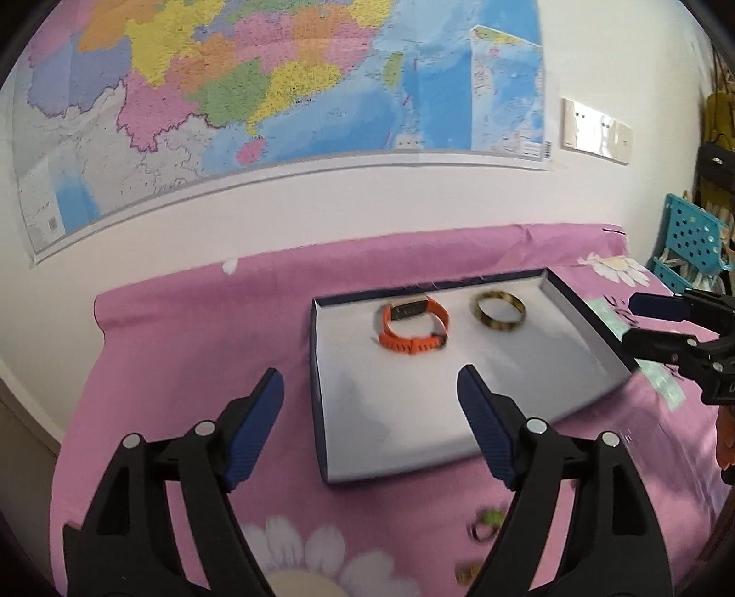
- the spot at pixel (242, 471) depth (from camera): 0.065 m
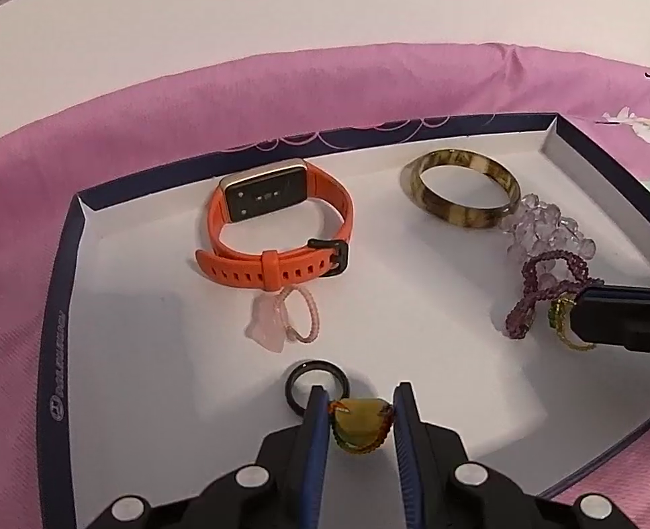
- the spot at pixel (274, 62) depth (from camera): 0.258 m
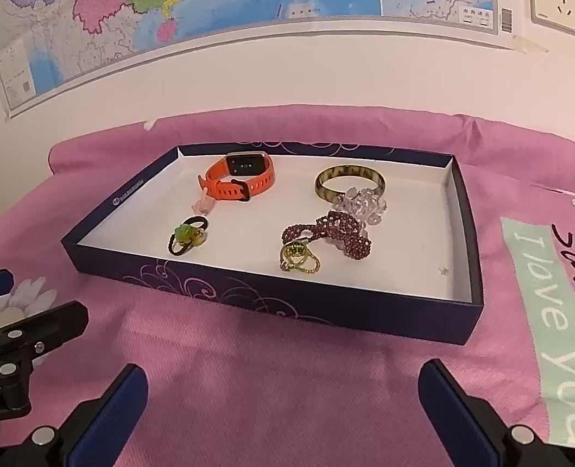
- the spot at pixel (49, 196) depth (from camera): 0.417 m
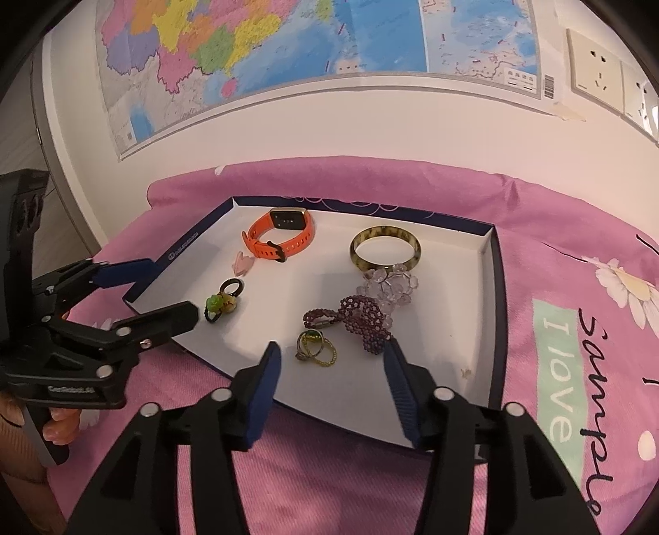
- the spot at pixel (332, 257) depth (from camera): 0.223 m
